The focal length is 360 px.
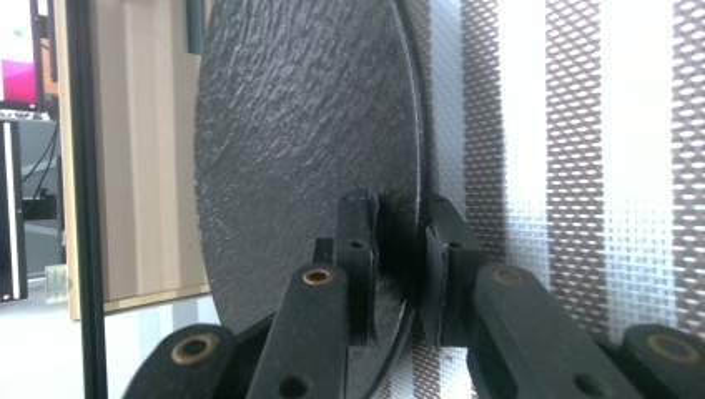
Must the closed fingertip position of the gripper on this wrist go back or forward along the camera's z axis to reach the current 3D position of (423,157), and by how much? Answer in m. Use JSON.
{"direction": "back", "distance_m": 0.022}

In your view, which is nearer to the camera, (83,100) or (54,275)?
(83,100)

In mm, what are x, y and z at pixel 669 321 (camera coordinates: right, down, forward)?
(58, 23, 66)

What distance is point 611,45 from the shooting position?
7.2 cm

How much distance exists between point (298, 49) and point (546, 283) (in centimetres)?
12.0

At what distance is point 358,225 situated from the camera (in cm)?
8.7

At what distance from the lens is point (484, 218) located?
96 millimetres

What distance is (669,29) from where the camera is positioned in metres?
0.065

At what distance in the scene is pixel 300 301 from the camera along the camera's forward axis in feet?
0.206

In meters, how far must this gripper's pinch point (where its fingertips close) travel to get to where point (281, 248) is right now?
0.075

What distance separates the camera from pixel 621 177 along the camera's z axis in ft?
0.234

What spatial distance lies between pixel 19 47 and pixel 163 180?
65.4 cm

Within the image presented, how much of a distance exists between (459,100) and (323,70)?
51mm

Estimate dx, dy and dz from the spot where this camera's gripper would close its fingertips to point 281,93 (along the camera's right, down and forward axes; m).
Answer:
(-0.042, -0.055, 0.050)

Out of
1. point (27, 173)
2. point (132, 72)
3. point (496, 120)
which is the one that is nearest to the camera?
point (496, 120)

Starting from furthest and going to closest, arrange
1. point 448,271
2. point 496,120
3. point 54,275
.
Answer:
point 54,275
point 496,120
point 448,271

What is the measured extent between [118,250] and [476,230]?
1.203 m

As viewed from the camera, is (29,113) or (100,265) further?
(29,113)

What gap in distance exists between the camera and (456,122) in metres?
0.102

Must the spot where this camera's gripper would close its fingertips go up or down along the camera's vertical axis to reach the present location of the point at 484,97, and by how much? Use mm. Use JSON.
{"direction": "up", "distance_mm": 34}

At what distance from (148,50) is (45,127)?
620 millimetres

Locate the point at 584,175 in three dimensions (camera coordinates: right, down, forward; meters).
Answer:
(0.049, -0.005, 0.077)

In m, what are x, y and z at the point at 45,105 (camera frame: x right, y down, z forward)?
(-1.036, -0.313, 1.205)

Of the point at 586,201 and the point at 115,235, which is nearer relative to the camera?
the point at 586,201

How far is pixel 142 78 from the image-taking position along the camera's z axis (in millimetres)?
1096

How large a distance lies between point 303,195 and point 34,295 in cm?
157.2

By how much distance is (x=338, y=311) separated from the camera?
0.060 meters
